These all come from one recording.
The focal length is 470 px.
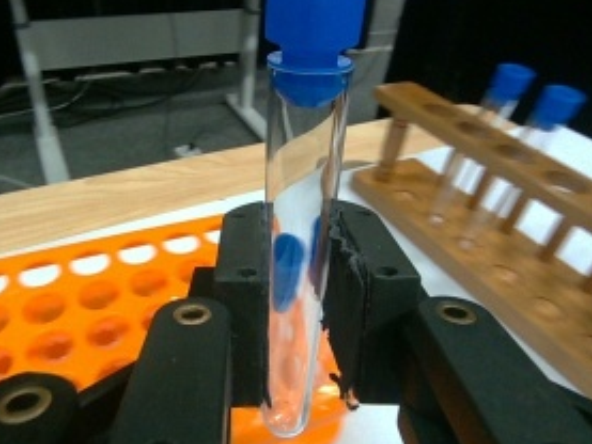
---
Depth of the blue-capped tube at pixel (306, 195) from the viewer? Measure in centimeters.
around 7.7 centimeters

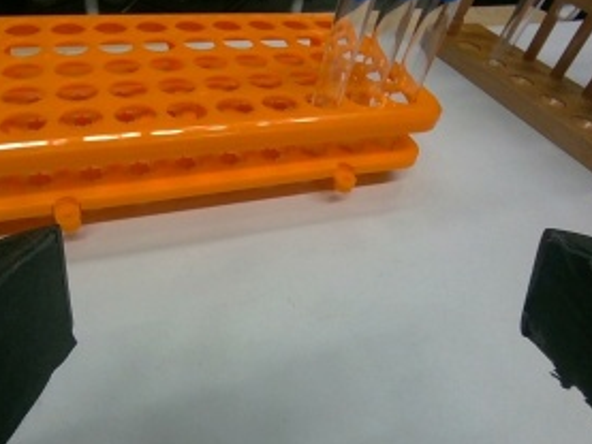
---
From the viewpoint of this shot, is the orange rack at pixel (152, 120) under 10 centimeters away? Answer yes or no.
no

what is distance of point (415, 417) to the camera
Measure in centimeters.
around 17.3 centimeters

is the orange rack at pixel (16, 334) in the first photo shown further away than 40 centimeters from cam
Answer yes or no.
no

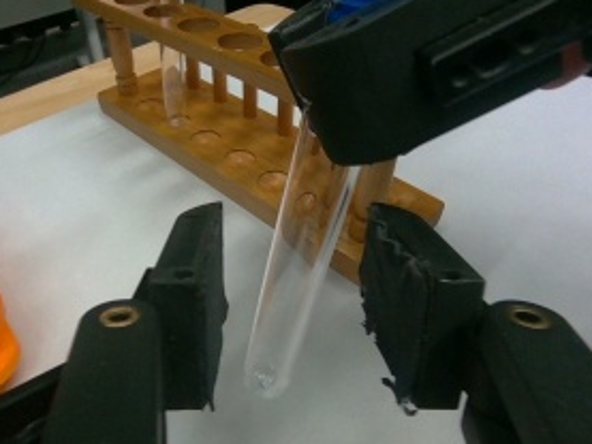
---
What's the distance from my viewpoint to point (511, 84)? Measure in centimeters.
around 7.8 centimeters

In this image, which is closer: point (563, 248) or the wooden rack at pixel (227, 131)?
point (563, 248)

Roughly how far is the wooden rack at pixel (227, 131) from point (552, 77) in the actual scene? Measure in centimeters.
around 23.5 centimeters

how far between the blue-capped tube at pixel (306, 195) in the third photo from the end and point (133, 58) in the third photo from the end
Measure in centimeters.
around 168.3 centimeters

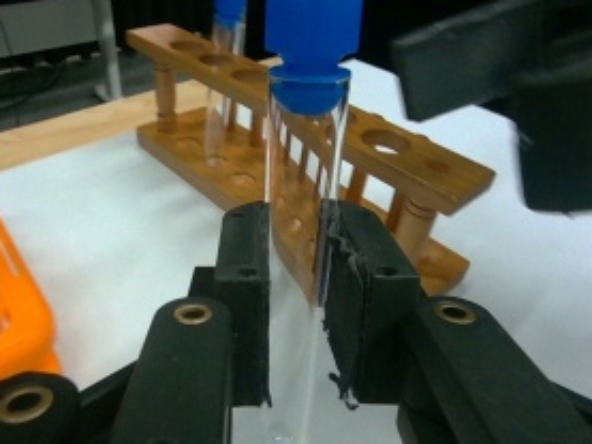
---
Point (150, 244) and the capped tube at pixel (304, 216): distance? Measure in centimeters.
around 20.8 centimeters

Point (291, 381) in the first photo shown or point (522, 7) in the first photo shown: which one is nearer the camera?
point (291, 381) in the first photo shown

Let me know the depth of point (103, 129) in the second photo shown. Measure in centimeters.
around 18.5 centimeters

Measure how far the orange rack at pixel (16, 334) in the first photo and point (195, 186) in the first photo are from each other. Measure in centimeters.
around 23.0 centimeters

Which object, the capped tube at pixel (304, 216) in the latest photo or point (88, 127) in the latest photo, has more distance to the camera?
point (88, 127) in the latest photo

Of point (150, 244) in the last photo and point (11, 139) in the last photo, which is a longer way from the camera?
point (11, 139) in the last photo

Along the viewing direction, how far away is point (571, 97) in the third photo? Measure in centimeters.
around 37.4 centimeters

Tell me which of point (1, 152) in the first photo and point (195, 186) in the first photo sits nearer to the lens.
point (195, 186) in the first photo

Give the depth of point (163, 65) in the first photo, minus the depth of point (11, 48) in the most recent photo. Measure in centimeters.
64.5 centimeters

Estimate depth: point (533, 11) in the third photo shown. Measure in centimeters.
around 7.0 centimeters

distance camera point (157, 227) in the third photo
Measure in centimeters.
around 24.9 centimeters

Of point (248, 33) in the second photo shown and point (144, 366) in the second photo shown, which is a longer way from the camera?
point (248, 33) in the second photo shown

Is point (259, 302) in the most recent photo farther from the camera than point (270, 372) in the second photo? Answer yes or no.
no

